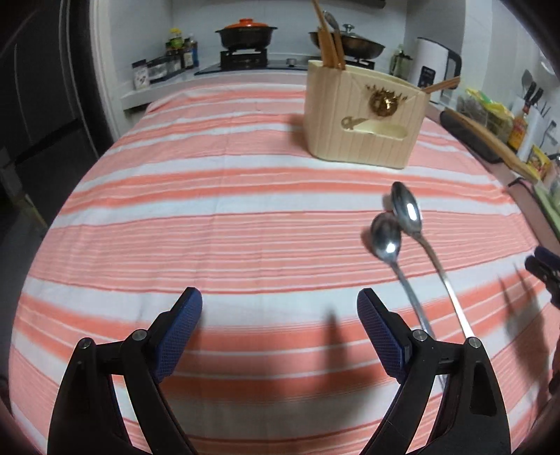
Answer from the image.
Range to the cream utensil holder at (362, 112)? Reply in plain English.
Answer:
Roughly 21.9 cm from the viewpoint.
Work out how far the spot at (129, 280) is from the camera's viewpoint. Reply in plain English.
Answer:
It's 15.4 cm away.
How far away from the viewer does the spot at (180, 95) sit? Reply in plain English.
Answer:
Depth: 47.2 cm.
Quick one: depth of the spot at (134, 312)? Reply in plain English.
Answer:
Estimated at 13.7 cm.
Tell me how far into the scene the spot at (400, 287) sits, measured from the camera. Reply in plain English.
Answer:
About 15.7 cm.
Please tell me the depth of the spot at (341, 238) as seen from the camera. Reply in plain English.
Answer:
Around 19.1 cm.
